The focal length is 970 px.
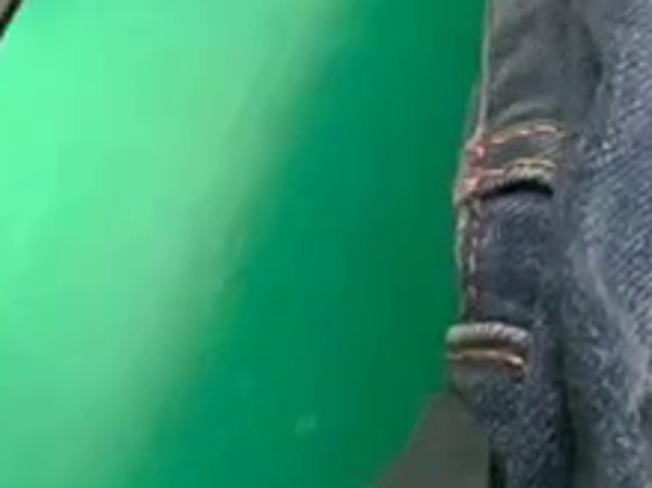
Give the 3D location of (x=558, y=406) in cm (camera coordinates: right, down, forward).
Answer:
(2.2, 1.5, 8.8)

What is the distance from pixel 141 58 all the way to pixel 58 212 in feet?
0.110

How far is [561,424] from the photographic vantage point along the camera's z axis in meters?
0.087

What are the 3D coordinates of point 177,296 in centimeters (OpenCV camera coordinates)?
(-2.5, 0.9, 17.2)

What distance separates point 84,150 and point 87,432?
0.049 m

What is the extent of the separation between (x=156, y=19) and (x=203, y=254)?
1.80 inches

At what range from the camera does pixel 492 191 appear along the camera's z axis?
4.16 inches

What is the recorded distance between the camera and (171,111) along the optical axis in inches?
7.17

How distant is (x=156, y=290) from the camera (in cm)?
17.1

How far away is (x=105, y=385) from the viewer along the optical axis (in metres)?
0.164

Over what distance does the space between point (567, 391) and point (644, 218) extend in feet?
0.077

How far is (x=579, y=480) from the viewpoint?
83 mm

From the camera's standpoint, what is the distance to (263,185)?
7.21 inches

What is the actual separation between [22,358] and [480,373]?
93 millimetres

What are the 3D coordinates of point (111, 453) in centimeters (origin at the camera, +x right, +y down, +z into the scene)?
(-3.4, 3.4, 16.1)

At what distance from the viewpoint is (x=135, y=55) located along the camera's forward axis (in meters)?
0.183

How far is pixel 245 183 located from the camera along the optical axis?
182 mm
